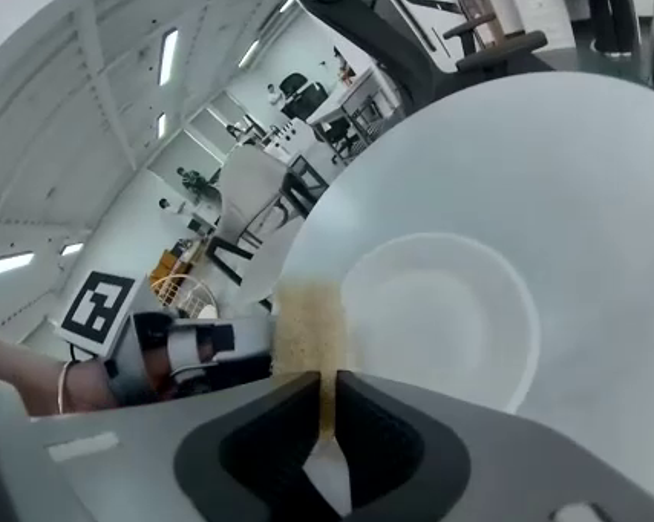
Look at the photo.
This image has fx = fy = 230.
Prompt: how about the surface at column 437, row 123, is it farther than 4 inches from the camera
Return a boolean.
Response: true

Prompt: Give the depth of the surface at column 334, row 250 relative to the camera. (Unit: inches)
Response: about 10.8 inches

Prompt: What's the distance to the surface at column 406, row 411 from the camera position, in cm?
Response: about 6.6 centimeters

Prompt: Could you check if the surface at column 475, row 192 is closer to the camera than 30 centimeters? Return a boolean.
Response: true

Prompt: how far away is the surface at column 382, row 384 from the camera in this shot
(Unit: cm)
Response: about 8.7 centimeters

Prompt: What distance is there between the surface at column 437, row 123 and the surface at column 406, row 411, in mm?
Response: about 329 millimeters

